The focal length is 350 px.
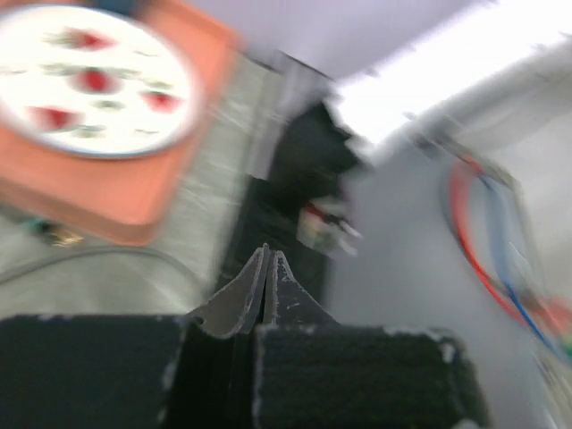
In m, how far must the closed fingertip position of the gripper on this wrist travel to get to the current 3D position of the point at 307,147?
0.195

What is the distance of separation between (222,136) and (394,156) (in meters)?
0.306

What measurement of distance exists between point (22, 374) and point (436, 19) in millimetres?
620

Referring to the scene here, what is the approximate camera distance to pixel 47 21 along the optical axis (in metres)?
0.370

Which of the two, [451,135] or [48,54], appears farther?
[451,135]

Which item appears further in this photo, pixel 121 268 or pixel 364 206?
pixel 364 206

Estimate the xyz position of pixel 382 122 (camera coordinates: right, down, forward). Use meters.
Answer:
(0.085, -0.081, 0.301)

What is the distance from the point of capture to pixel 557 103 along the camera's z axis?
0.657 meters

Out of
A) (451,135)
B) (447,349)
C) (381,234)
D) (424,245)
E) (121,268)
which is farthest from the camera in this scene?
(451,135)

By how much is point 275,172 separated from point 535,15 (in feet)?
0.838

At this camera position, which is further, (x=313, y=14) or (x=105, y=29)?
(x=313, y=14)

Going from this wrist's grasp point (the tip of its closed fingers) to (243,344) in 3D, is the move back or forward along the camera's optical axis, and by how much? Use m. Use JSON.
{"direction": "back", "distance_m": 0.106}

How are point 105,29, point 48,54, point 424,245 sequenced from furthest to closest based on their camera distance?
1. point 424,245
2. point 105,29
3. point 48,54

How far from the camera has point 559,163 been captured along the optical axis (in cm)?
77.5

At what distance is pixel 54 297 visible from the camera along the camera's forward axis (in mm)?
289

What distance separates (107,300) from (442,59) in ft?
1.150

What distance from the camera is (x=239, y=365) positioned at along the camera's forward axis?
50 mm

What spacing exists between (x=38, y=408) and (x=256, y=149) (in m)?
0.448

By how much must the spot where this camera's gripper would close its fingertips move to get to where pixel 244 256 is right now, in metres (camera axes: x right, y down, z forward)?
(-0.037, 0.025, 0.227)

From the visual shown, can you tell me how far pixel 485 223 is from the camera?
2.054 ft

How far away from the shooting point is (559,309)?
0.598 m

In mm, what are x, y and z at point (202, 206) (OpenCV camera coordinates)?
(-92, -11, 391)

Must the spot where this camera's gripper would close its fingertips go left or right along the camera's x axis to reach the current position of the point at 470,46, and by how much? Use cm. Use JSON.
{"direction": "right", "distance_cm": 15.3}

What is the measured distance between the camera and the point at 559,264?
3.219 ft

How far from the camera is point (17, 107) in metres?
0.316

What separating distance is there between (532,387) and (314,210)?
1.332ft

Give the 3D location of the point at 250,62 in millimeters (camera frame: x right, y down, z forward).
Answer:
(-53, -242, 545)
